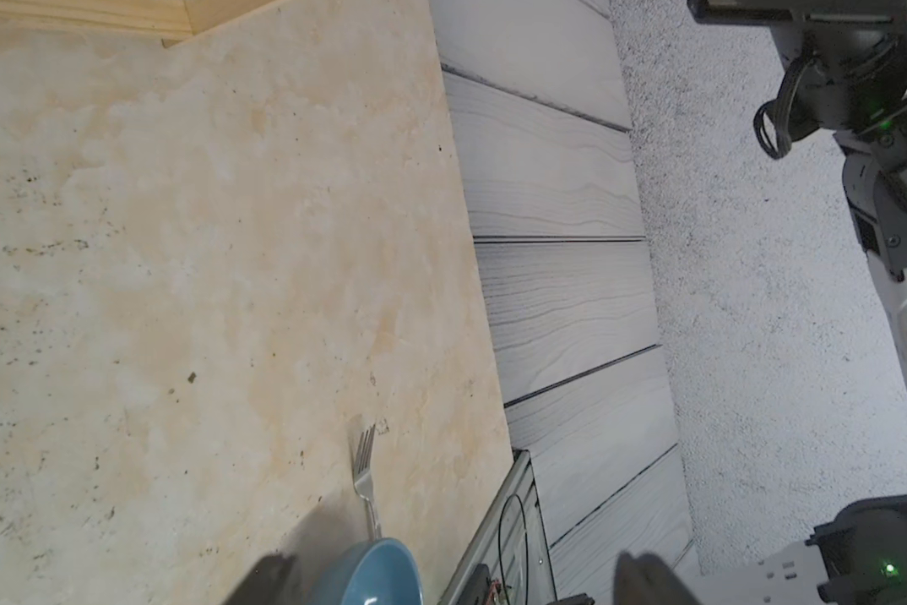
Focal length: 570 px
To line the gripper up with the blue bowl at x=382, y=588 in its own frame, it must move 31 centimeters down.
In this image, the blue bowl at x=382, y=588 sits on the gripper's left.
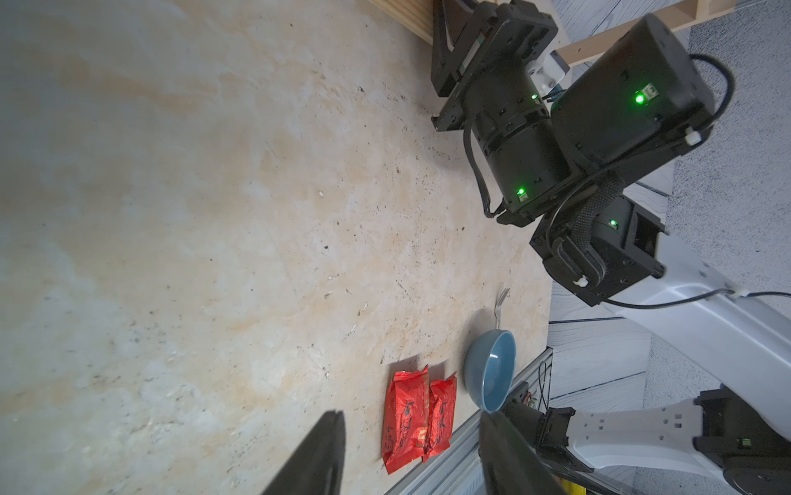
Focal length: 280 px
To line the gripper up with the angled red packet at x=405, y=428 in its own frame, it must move 19 centimeters down.
